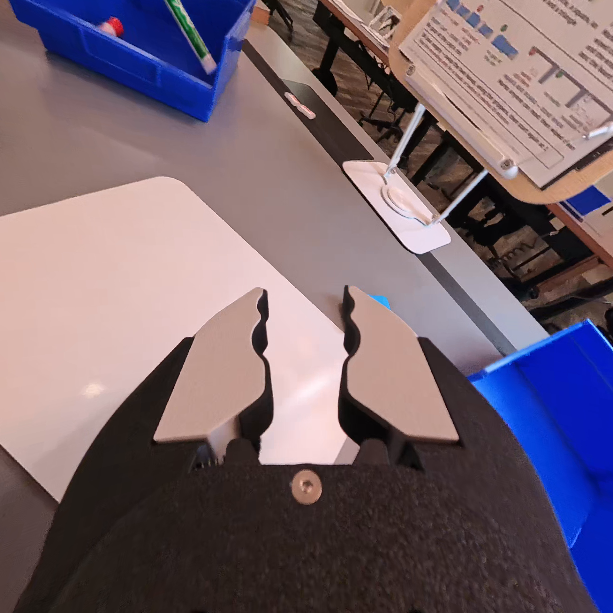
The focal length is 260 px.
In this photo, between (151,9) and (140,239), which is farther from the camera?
(151,9)

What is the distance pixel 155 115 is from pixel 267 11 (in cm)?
63.9

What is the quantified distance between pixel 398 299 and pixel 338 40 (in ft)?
7.387

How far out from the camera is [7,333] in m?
0.167

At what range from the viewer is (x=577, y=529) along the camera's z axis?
0.283 m

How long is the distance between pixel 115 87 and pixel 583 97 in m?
0.552

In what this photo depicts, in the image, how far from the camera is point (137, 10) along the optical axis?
443mm

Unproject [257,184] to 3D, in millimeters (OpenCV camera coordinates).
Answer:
(-66, -167, 351)

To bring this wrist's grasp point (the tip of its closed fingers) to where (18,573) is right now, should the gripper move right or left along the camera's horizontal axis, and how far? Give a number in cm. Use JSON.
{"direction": "left", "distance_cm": 13.9}

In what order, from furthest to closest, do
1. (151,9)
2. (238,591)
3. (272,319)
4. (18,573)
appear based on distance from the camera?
(151,9)
(272,319)
(18,573)
(238,591)

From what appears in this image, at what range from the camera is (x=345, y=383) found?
7.5cm

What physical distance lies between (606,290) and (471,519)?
159.2 centimetres

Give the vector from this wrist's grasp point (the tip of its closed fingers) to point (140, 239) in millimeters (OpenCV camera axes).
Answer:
(-153, -54, 94)

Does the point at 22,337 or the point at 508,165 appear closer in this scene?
the point at 22,337

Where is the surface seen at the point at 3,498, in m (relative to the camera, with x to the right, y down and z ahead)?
(-0.158, 0.100, 0.134)

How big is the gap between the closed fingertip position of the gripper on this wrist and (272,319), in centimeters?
11.7

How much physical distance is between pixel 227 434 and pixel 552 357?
465 mm

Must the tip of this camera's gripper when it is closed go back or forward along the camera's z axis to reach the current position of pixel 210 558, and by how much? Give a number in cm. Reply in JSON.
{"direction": "back", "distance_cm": 10.3}

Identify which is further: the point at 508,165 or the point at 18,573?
the point at 508,165

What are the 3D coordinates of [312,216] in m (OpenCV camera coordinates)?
(0.008, -0.127, 0.366)

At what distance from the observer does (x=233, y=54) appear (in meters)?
0.385

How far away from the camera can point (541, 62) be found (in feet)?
0.978

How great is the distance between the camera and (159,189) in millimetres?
275

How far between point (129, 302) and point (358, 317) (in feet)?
0.635

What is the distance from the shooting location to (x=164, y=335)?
206 mm

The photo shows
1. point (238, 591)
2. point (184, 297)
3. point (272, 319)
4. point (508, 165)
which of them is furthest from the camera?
point (508, 165)

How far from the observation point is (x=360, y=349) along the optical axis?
0.087 m
